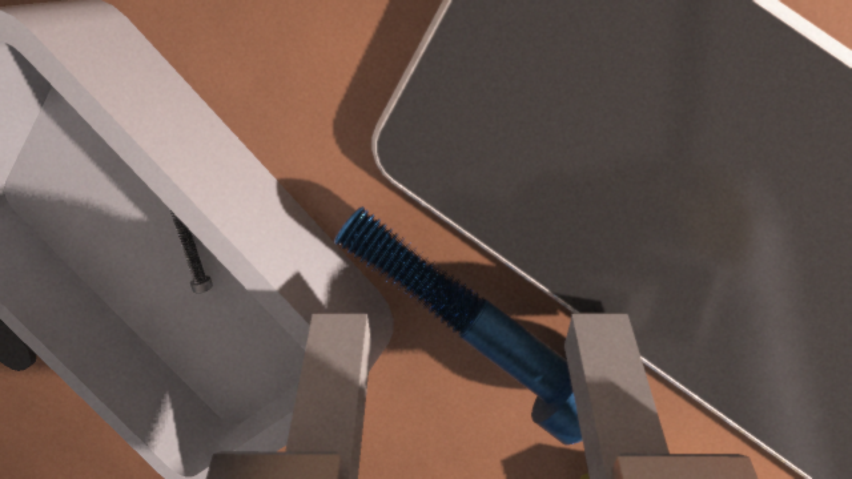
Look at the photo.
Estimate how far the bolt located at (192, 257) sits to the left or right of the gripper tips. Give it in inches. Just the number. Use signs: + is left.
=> +3
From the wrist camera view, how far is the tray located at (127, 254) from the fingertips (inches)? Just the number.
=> 5
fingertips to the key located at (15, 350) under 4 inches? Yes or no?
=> No.
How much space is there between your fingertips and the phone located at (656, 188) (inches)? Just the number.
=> 2
